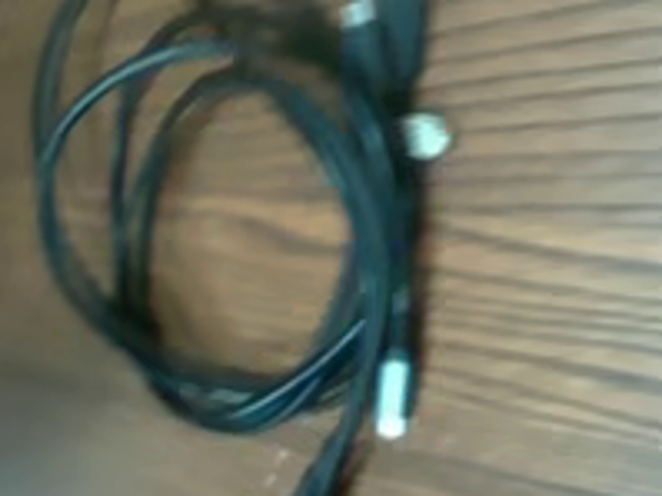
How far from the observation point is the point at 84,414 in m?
0.420

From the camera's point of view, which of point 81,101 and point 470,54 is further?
point 81,101

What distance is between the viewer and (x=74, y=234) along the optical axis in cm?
41.2

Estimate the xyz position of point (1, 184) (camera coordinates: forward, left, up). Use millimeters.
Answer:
(435, 133, 26)

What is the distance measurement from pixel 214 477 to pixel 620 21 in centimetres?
20.9

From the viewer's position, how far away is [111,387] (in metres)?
0.409

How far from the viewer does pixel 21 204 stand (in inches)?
16.84

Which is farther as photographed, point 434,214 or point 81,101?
point 81,101

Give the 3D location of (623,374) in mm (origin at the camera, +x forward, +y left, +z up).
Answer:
(290, -78, -33)

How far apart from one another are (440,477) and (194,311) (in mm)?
107

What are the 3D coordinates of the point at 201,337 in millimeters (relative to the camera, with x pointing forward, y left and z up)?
(379, 45, -31)

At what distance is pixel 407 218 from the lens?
316 millimetres

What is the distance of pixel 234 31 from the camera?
354mm

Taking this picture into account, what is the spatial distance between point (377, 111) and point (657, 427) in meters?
0.116

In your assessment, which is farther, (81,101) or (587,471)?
(81,101)

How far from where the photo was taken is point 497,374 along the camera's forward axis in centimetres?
31.2

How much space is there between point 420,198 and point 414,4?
56 millimetres

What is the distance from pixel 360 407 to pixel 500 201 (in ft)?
0.252

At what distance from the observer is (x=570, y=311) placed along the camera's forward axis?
0.971 ft

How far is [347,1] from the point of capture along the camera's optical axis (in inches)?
12.87

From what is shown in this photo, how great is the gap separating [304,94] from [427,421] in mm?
106
